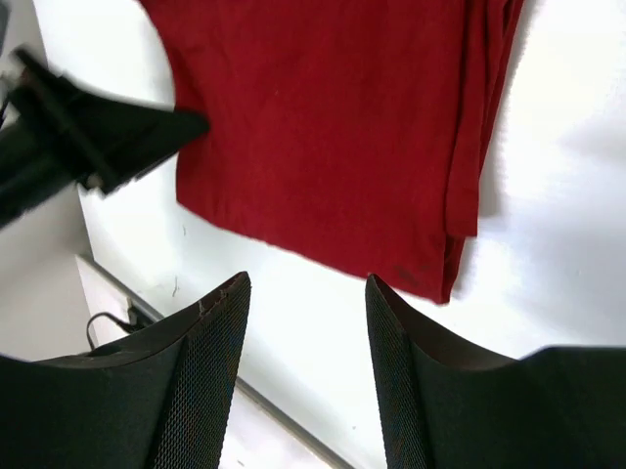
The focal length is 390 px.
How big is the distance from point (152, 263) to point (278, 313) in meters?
0.24

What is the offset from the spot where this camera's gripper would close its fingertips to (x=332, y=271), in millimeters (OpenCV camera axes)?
(14, 12, 151)

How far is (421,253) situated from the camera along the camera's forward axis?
0.23 metres

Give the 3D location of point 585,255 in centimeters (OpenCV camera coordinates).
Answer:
(12.9, 1.2, 18.5)

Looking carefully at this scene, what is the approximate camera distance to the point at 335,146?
0.24 metres

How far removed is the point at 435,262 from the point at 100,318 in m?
0.72

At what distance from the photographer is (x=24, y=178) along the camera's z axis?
0.856 feet

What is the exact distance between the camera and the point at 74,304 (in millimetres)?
739

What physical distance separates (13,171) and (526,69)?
0.32 meters

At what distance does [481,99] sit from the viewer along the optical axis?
18.4cm

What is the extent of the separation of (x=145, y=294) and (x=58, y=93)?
0.37 m

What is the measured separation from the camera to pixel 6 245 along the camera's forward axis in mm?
617

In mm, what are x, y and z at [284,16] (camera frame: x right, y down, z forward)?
(-23, -131, 232)

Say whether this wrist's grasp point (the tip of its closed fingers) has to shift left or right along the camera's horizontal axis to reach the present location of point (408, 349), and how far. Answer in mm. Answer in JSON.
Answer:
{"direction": "right", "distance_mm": 24}

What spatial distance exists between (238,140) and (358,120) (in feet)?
0.37

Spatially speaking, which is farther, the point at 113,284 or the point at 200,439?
the point at 113,284

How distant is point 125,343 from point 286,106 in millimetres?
206

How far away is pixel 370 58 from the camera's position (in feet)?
0.69

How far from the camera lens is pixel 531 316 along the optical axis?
21.1 centimetres

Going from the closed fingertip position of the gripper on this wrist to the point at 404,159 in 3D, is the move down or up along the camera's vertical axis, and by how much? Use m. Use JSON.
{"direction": "up", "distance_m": 0.060}

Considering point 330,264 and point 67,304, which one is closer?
point 330,264

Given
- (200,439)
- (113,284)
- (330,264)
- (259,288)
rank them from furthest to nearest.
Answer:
(113,284) → (259,288) → (330,264) → (200,439)

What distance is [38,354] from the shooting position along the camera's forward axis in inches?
28.12

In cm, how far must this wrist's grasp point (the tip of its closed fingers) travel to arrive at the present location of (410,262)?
10.7

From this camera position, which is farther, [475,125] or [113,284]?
[113,284]

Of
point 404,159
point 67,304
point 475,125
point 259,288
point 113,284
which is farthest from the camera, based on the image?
point 67,304

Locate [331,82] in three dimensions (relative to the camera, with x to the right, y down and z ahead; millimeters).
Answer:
(6, -89, 228)
